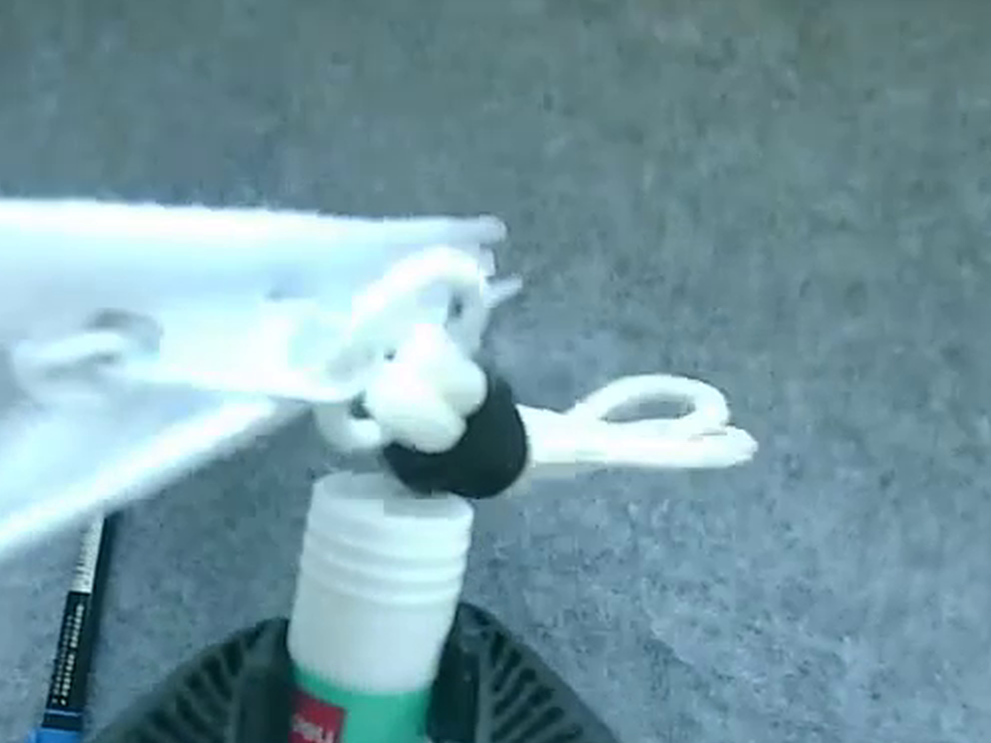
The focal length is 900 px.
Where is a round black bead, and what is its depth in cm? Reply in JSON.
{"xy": [468, 444], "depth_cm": 11.4}
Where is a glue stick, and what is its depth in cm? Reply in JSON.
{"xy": [380, 568], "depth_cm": 11.2}
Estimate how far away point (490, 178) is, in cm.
30.1
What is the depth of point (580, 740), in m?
0.099
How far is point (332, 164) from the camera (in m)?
0.316
